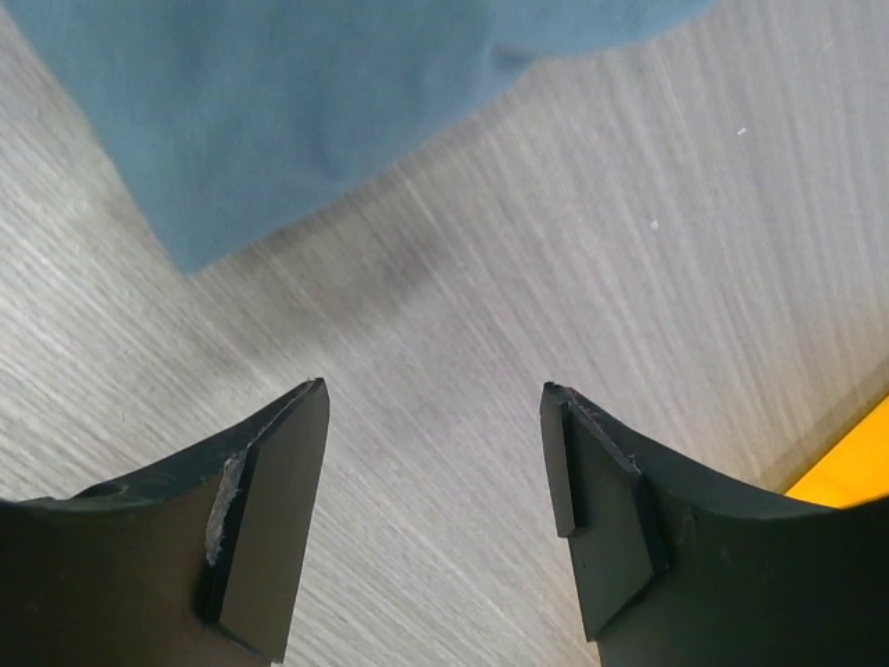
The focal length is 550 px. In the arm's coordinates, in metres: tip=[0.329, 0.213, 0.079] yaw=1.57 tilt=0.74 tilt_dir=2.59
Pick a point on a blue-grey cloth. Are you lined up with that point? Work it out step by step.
Blue-grey cloth: at (239, 111)
Going straight down, the gripper lands at: (367, 341)
Offset right in the picture ~ -0.043 m
Offset up in the picture ~ 0.075 m
Picture right, in the arm's axes = (cos(yaw), sin(yaw)) = (cos(1.57), sin(1.57)) = (0.001, 1.000)
Picture up, in the arm's axes = (-sin(yaw), cos(yaw)) = (-1.000, 0.001)
Move = offset right * picture right + offset up * picture up = -0.043 * (0.001, 1.000) + 0.075 * (-1.000, 0.001) = (-0.075, -0.043) m
New position = tip + move = (0.329, 0.213) + (-0.075, -0.043) = (0.254, 0.170) m
Distance to move = sqrt((-0.075)**2 + (-0.043)**2) = 0.086 m
Lined up (within 0.02 m)? 0.086 >= 0.02, so no
